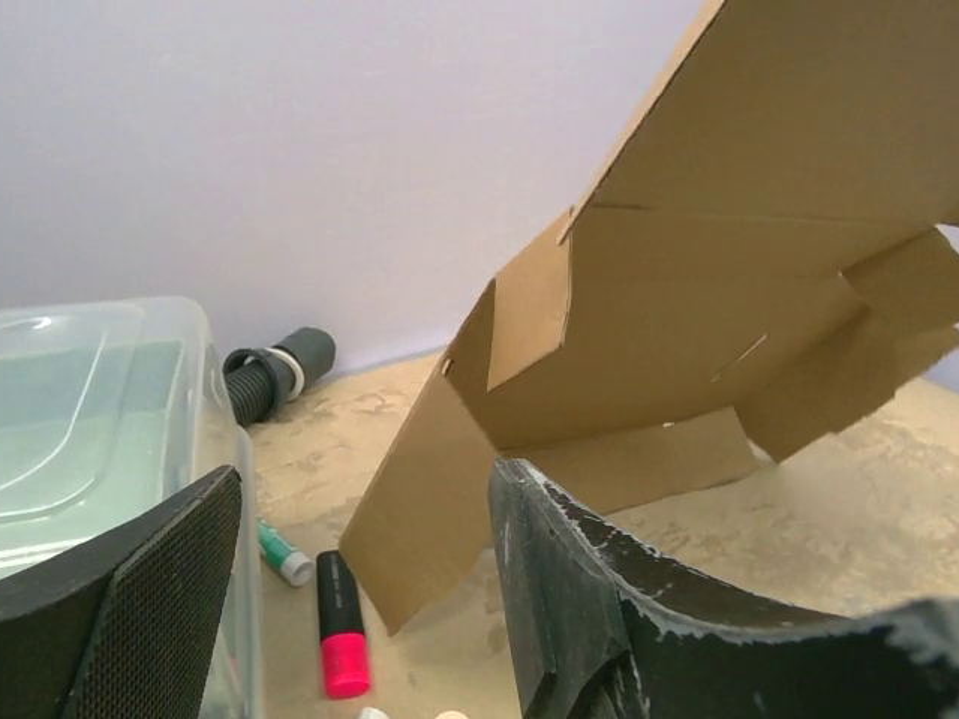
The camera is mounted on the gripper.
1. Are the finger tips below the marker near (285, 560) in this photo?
No.
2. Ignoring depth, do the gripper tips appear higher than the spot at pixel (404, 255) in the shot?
No.
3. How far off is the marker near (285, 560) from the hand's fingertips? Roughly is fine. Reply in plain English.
32 centimeters, roughly.
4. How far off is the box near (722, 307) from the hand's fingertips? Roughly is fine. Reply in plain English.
29 centimeters, roughly.
